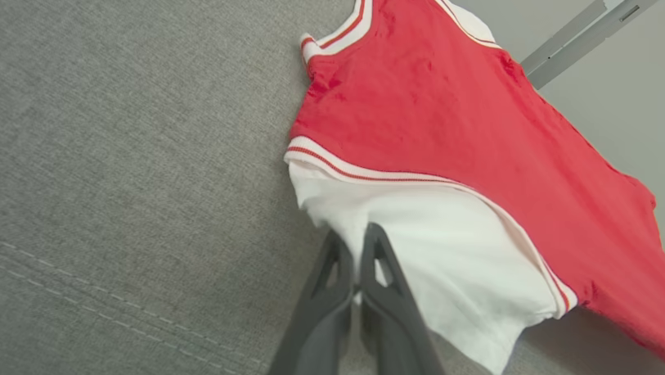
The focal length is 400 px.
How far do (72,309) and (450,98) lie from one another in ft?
0.79

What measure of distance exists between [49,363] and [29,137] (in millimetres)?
83

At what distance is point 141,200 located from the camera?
161 millimetres

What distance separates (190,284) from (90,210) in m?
0.05

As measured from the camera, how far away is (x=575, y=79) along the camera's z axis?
80.7 cm

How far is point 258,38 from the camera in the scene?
0.23 meters

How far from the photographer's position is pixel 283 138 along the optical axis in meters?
0.20

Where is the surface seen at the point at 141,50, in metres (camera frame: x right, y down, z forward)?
(-0.086, -0.062, 0.186)

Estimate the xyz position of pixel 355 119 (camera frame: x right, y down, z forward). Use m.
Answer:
(0.013, -0.037, 0.220)

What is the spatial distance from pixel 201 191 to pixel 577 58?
0.85m

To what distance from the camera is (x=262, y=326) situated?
0.561ft

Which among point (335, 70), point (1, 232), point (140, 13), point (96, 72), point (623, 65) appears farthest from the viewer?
point (623, 65)

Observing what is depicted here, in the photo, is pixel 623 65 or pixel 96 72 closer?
pixel 96 72

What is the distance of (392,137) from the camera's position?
8.93 inches

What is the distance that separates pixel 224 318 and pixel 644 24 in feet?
2.95

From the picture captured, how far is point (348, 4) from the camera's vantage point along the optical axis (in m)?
0.30

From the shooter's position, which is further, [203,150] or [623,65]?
[623,65]

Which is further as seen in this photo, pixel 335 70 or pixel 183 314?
pixel 335 70

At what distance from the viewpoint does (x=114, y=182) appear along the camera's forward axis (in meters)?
0.16

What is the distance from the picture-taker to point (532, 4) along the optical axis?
74.0 centimetres

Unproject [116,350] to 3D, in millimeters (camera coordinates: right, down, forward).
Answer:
(-82, 62, 148)

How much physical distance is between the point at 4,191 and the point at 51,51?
0.200 feet

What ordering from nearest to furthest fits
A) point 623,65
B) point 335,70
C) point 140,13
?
point 140,13, point 335,70, point 623,65
